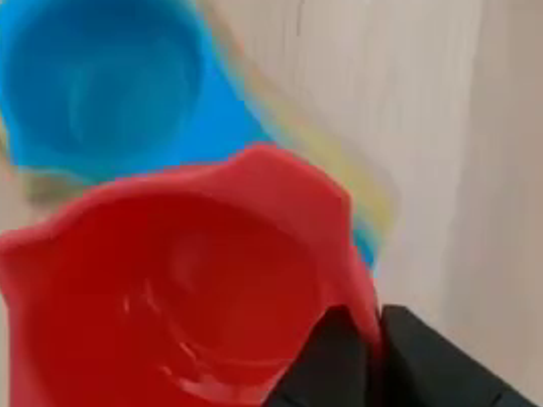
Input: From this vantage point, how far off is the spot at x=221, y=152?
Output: 194 millimeters.
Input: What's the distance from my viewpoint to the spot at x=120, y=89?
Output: 211 millimeters.
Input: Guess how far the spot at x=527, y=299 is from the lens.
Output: 247 millimeters.
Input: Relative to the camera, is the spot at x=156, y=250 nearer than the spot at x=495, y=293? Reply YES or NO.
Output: YES.
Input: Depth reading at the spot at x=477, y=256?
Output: 251 millimeters.
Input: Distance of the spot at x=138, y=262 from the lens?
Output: 123 millimeters.
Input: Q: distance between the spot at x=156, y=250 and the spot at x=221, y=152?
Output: 75 millimeters.
